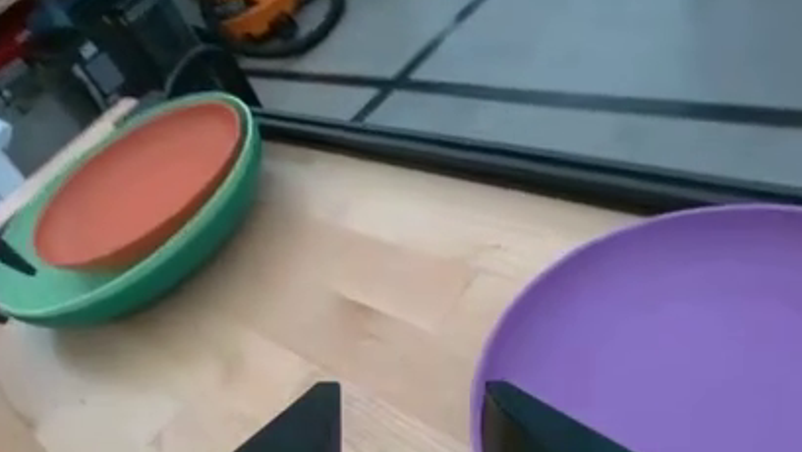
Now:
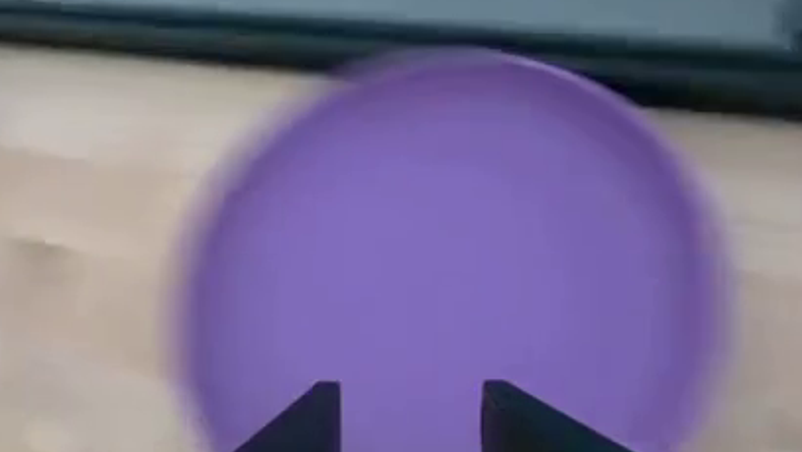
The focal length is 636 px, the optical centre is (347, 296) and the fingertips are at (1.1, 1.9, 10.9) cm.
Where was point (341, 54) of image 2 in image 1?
[665, 195]
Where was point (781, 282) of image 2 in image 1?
out of view
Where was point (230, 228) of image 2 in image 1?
[535, 319]
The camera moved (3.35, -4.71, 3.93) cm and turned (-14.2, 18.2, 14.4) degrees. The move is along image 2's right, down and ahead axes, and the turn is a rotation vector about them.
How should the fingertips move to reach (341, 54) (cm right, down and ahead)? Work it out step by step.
Match in image 1: (665, 195)
Lens distortion: small
With the camera's turn undone = (665, 195) rotated by (14.2, -18.2, -14.4) degrees = (404, -11)
Parallax in y = -11 - 54 = -65 px
Pixels from centre = -11 - 296 = -307 px
Depth = (focal length × move down - pixels from centre × move ahead) / parallax = (636 × (-4.71) - (-307) × 3.93) / (-65) = (-2995.56 - (-1206.51)) / (-65) = -1789.05 / (-65) = 27.5 cm
Right of the camera = (x - centre x) × depth / focal length = (341 - 347) × 27.5 / 636 = -0.3 cm
Down from the camera = (y - centre y) × depth / focal length = (54 - 296) × 27.5 / 636 = -10.5 cm
From the fingertips = (right, down, depth) - fingertips = (-0.3, -10.5, 27.5) - (1.1, 1.9, 10.9) = (-1.4, -12.4, 16.6) cm
Between the fingers? no
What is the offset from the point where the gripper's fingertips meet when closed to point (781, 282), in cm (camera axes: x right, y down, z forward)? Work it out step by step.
Match in image 1: out of view, so can't triangulate
Estimated depth ≈ 21.5 cm
Right of the camera ≈ 14.9 cm
Down from the camera ≈ -0.5 cm
From the fingertips = (right, down, depth) - fingertips = (14.9, -0.5, 21.5) - (1.1, 1.9, 10.9) = (13.8, -2.4, 10.6) cm
Between the fingers? no
